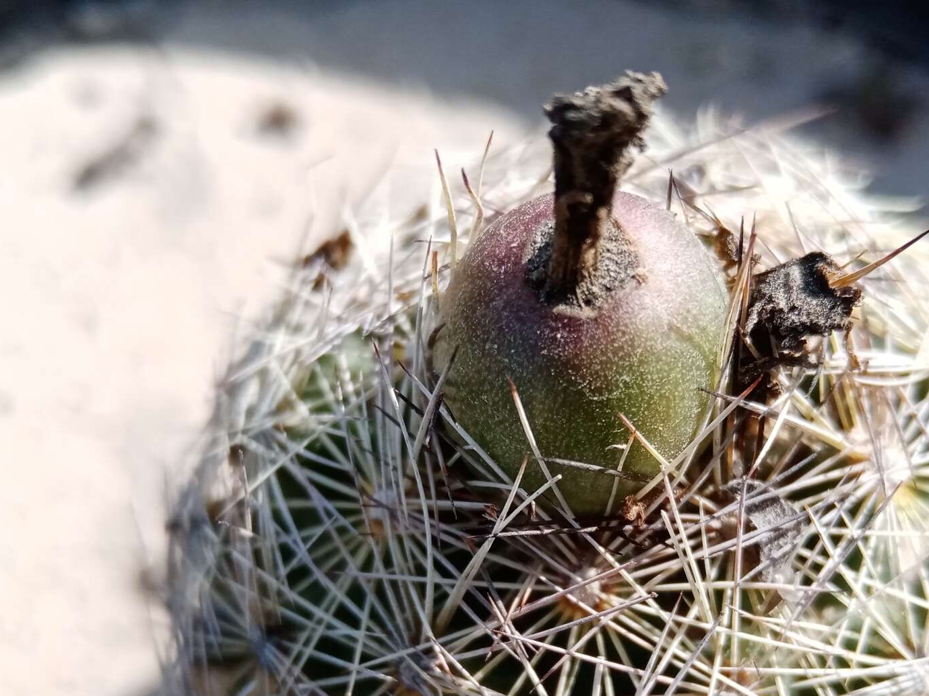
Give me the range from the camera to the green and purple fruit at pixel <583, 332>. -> 7.6 cm
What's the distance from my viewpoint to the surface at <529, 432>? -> 7.7 cm
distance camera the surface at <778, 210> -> 9.3 cm
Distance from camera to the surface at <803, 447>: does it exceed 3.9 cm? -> yes
